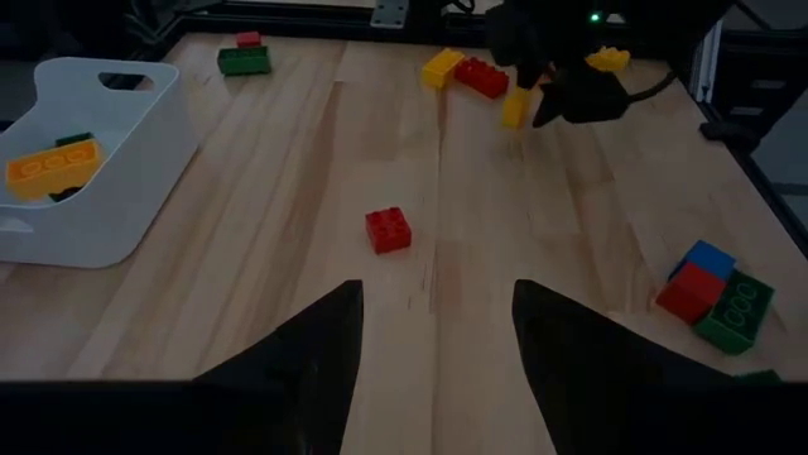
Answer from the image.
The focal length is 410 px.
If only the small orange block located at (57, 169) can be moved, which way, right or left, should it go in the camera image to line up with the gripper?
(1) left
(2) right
(2)

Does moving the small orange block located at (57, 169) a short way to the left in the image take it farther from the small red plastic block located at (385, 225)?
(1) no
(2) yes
(2)

